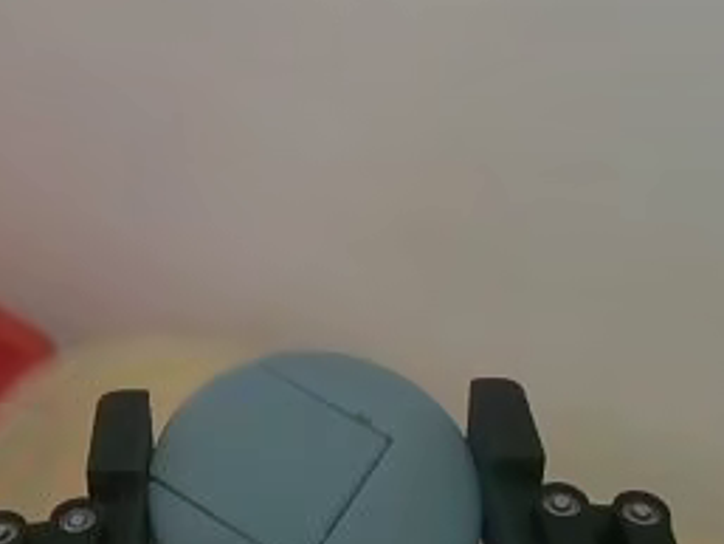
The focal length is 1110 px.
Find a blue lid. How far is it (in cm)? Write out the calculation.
Location: (288, 494)
Endpoints: (150, 511), (477, 498)
Size in the image = sqrt((477 - 150)^2 + (511 - 498)^2) = 327 px
Real size: about 4.6 cm
Distance = focal length * real size / size in the image = 1110 * 4.6 / 327 = 15.6 cm
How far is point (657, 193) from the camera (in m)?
0.339
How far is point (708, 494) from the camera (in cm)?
38.5
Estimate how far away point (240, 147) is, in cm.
39.1
